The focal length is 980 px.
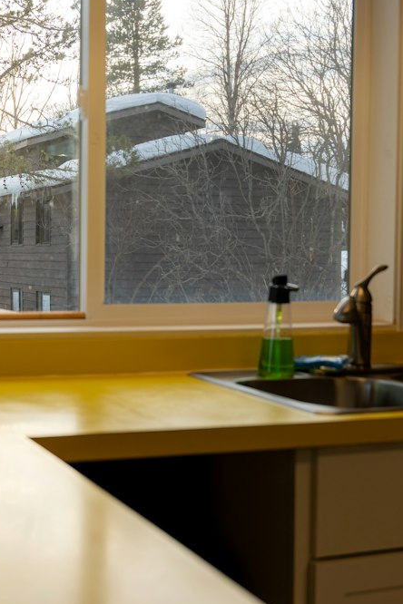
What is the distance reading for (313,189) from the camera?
8.74 feet

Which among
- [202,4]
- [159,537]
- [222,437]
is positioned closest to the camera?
[159,537]

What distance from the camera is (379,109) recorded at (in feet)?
8.82

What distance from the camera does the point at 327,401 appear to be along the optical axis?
230 centimetres

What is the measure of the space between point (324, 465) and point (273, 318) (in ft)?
1.98

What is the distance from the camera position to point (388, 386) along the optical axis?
2.22 metres

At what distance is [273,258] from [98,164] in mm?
545

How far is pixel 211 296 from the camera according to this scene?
2518mm

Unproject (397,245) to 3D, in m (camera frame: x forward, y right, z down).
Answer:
(2.62, 0.51, -0.15)

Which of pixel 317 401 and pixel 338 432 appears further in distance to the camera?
pixel 317 401

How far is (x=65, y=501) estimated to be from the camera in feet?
3.46

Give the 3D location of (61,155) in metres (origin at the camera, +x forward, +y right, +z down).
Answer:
(2.36, -0.34, -0.35)

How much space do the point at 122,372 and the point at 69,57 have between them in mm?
768

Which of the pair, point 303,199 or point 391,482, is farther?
point 303,199

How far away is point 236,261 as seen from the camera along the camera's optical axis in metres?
2.55

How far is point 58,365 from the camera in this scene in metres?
2.19

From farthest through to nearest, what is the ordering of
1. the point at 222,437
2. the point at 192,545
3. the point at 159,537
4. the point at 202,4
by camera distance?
the point at 202,4, the point at 192,545, the point at 222,437, the point at 159,537

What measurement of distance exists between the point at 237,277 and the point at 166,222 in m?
0.24

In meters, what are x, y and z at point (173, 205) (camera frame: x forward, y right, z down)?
(2.47, -0.07, -0.24)

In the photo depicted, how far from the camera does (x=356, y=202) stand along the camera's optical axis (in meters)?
2.71

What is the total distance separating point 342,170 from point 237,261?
0.42 m

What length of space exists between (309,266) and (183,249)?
371 millimetres

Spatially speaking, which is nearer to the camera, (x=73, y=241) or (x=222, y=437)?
(x=222, y=437)
